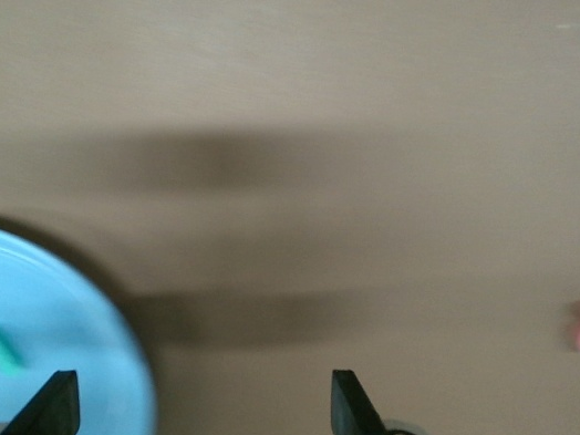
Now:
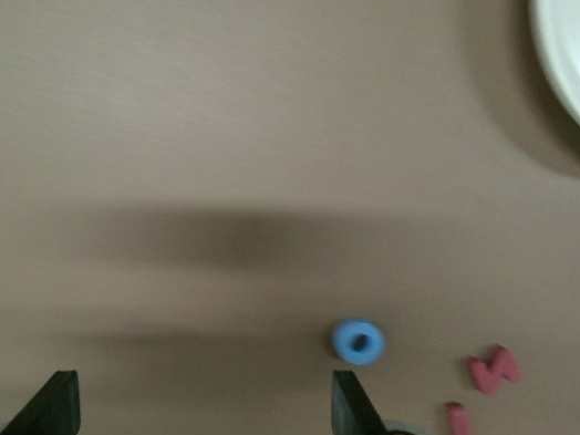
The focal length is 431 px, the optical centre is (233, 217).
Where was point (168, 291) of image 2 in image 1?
[542, 381]
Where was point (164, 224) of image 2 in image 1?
[543, 326]
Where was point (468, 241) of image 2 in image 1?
out of view
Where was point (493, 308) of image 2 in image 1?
out of view
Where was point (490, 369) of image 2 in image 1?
out of view
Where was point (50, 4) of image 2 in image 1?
[454, 146]
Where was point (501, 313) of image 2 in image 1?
out of view
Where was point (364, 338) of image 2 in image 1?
out of view
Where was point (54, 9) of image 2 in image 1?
[458, 150]
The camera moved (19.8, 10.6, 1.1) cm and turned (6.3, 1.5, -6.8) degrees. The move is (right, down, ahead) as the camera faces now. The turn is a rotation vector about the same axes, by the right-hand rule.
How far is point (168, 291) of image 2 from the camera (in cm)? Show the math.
Same point in image 1: (542, 381)
Lens distortion: small
With the camera's turn undone = (542, 381) rotated by (-6.3, -1.5, 6.8) degrees = (516, 471)
Disparity in x = 516 - 168 = 348 px
Pixels from centre = 516 - 233 = 283 px
Depth = (focal length * move right - pixels from centre * move ahead) / disparity = (431 * 19.8 - 283 * 1.1) / 348 = (8533.8 - 311.3) / 348 = 8222.5 / 348 = 23.6 cm
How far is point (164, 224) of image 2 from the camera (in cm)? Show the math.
Same point in image 1: (543, 326)
Lens distortion: small
With the camera's turn undone = (543, 326) rotated by (-6.3, -1.5, 6.8) degrees = (520, 412)
Disparity in x = 520 - 164 = 356 px
Pixels from centre = 520 - 233 = 287 px
Depth = (focal length * move right - pixels from centre * move ahead) / disparity = (431 * 19.8 - 287 * 1.1) / 356 = (8533.8 - 315.7) / 356 = 8218.1 / 356 = 23.1 cm
